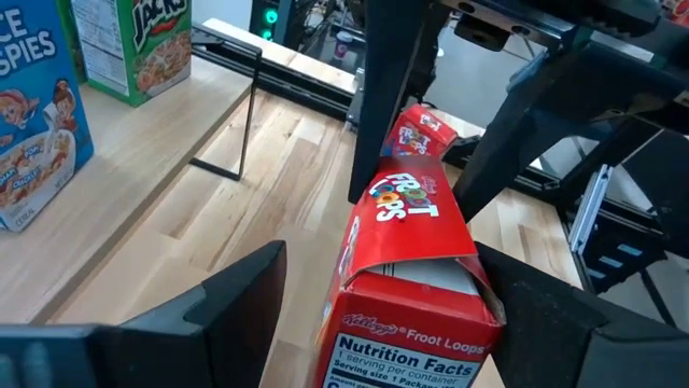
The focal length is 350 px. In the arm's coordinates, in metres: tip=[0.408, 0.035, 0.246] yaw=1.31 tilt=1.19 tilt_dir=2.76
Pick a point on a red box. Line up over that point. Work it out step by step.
Red box: pixel (412, 327)
Going straight down, the gripper lands at: (378, 257)
Offset right in the image ≈ 0.000 m
Offset up in the image ≈ -0.031 m
Image right, in the arm's axes = (cos(yaw), sin(yaw)) = (cos(1.31), sin(1.31)) = (0.258, 0.966)
Image up, in the arm's axes = (-sin(yaw), cos(yaw)) = (-0.966, 0.258)
Move = offset right * image right + offset up * image up = 0.000 * (0.258, 0.966) + (-0.031) * (-0.966, 0.258) = (0.030, -0.008) m
Goal = tip + move = (0.408, 0.035) + (0.030, -0.008) = (0.438, 0.027) m
Length of the move = sqrt(0.030^2 + (-0.008)^2) = 0.031 m
Already lined up (within 0.02 m)? 0.031 >= 0.02, so no
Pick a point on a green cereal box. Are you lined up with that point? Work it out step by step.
Green cereal box: pixel (135, 31)
Going straight down, the gripper lands at: (378, 257)
Offset right in the image ≈ -0.155 m
Offset up in the image ≈ 0.186 m
Image right, in the arm's axes = (cos(yaw), sin(yaw)) = (cos(1.31), sin(1.31)) = (0.258, 0.966)
Image up, in the arm's axes = (-sin(yaw), cos(yaw)) = (-0.966, 0.258)
Move = offset right * image right + offset up * image up = -0.155 * (0.258, 0.966) + 0.186 * (-0.966, 0.258) = (-0.220, -0.102) m
Goal = tip + move = (0.408, 0.035) + (-0.220, -0.102) = (0.188, -0.067) m
Length of the move = sqrt((-0.220)^2 + (-0.102)^2) = 0.242 m
Lined up (within 0.02 m)? 0.242 >= 0.02, so no
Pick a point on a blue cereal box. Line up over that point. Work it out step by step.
Blue cereal box: pixel (46, 146)
Going straight down, the gripper lands at: (378, 257)
Offset right in the image ≈ -0.161 m
Offset up in the image ≈ 0.087 m
Image right, in the arm's axes = (cos(yaw), sin(yaw)) = (cos(1.31), sin(1.31)) = (0.258, 0.966)
Image up, in the arm's axes = (-sin(yaw), cos(yaw)) = (-0.966, 0.258)
Move = offset right * image right + offset up * image up = -0.161 * (0.258, 0.966) + 0.087 * (-0.966, 0.258) = (-0.126, -0.133) m
Goal = tip + move = (0.408, 0.035) + (-0.126, -0.133) = (0.282, -0.098) m
Length of the move = sqrt((-0.126)^2 + (-0.133)^2) = 0.183 m
Already lined up (within 0.02 m)? 0.183 >= 0.02, so no
